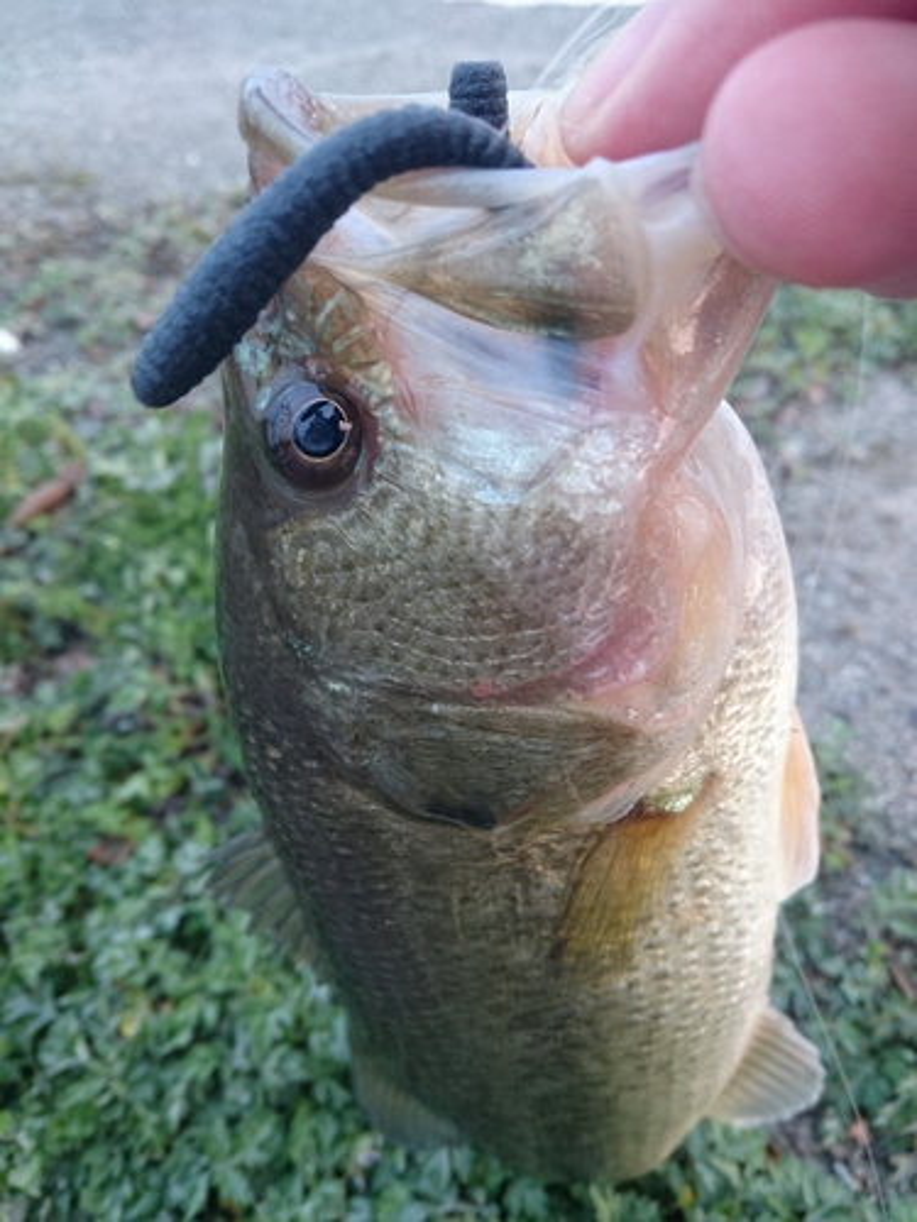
So how far away from us is pixel (502, 714) in this picture?
11.4 in
Order the fish at (519, 646) and the black rubber worm lure at (311, 216) by distance to the camera: which is closest?
the black rubber worm lure
Depth to pixel (336, 556), please.
11.2 in
Give the depth of pixel (404, 123) relative to the camera.
9.1 in
distance camera pixel (492, 492)
10.7 in
